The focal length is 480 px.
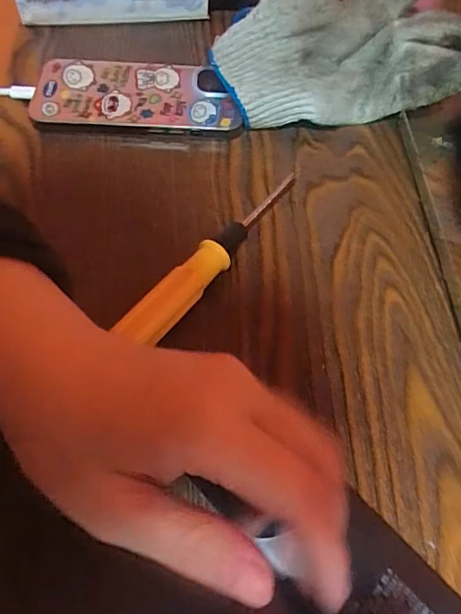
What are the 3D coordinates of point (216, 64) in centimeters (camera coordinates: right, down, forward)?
(-0.9, -16.0, 30.5)

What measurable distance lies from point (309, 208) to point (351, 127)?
84 mm

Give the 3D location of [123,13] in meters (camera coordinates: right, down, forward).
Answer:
(-0.086, -0.236, 0.374)

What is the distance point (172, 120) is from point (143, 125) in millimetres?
20

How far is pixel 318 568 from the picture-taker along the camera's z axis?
0.475 feet

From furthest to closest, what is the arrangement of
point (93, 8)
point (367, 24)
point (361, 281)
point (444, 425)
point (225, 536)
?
point (93, 8) → point (367, 24) → point (361, 281) → point (444, 425) → point (225, 536)

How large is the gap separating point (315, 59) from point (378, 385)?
0.709 ft

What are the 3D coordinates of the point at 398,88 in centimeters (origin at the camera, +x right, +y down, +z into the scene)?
(11.6, -15.1, 31.5)

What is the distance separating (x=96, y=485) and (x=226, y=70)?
26.6cm

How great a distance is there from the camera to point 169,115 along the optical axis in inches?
12.58

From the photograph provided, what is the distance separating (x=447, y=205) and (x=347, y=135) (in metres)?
0.09

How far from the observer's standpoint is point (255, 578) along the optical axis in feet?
0.43

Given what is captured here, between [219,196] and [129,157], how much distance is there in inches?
2.69

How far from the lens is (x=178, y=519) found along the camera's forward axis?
13.7 centimetres

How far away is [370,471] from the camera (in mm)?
221

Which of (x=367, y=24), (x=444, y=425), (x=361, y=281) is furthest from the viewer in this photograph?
(x=367, y=24)

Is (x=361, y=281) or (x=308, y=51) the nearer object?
(x=361, y=281)

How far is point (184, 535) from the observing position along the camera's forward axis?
0.442ft

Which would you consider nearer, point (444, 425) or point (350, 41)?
point (444, 425)

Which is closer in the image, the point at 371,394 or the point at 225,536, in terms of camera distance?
the point at 225,536

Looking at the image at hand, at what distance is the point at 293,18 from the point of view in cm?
28.8

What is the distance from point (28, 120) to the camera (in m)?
0.33

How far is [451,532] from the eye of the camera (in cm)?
21.0
